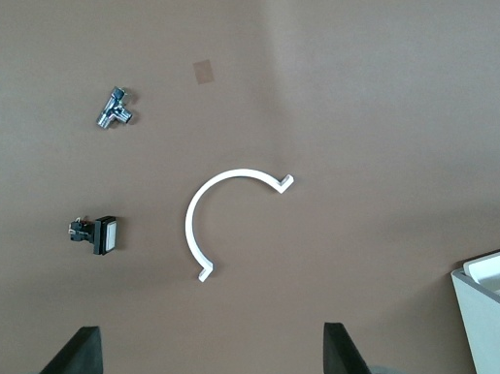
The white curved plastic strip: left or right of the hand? Right.
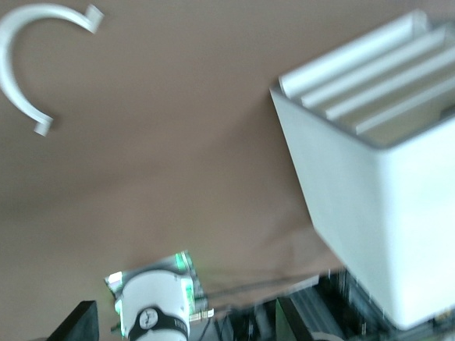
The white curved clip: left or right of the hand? Left.
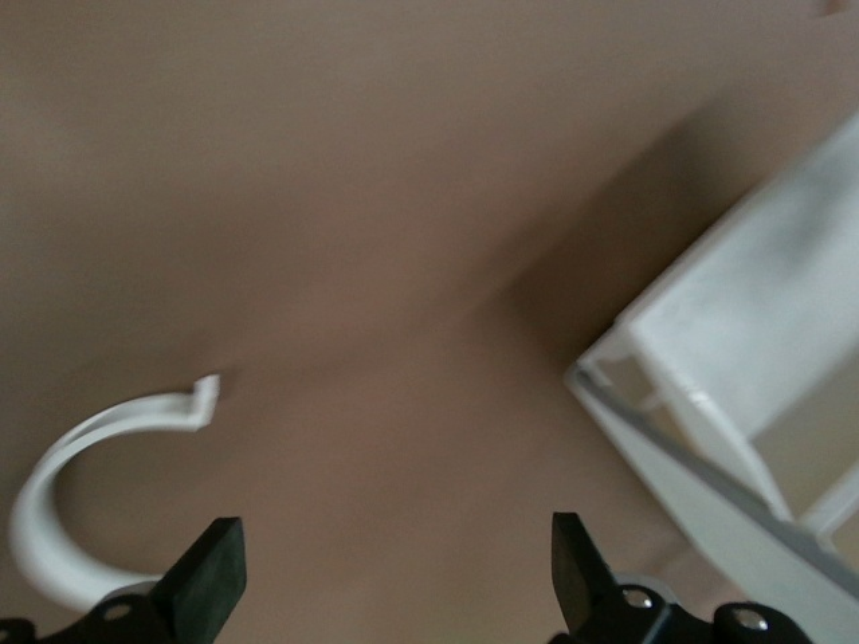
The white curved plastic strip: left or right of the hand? Left.
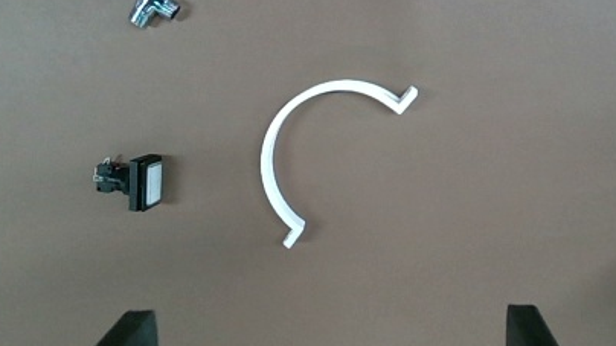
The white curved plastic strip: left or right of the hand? Right.
